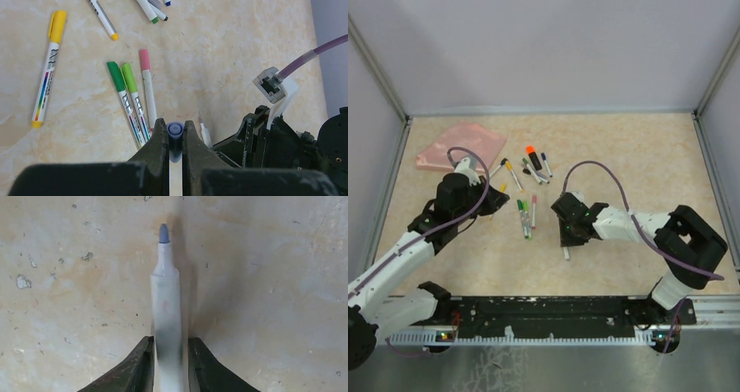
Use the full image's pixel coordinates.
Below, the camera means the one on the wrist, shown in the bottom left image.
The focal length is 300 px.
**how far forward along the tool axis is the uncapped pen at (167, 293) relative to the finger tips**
around 0.5cm

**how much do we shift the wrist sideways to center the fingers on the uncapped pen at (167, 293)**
left: 0.2cm

